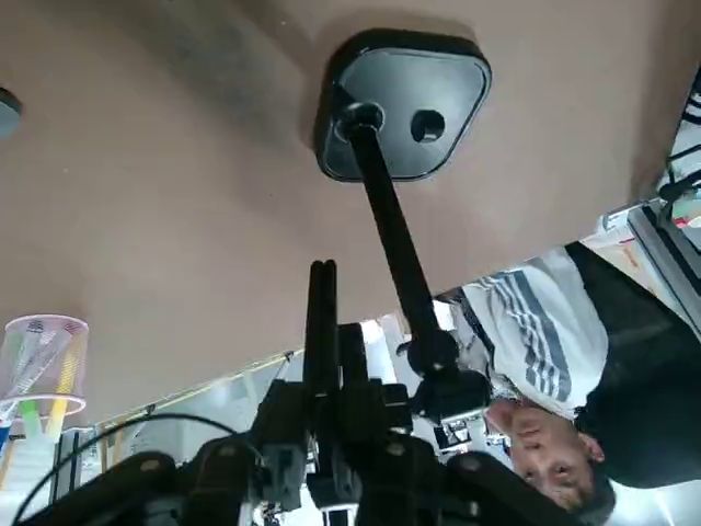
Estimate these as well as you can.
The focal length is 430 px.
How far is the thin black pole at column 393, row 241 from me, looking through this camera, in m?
0.256 metres from the camera.
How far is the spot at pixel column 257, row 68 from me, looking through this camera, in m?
0.274 metres from the camera.
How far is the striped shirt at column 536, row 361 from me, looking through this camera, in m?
0.837 metres from the camera.
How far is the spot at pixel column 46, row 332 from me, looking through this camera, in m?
0.472 metres from the camera.
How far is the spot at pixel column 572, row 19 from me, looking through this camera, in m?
0.294 metres from the camera.
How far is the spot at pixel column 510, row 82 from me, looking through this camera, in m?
0.332 metres from the camera.
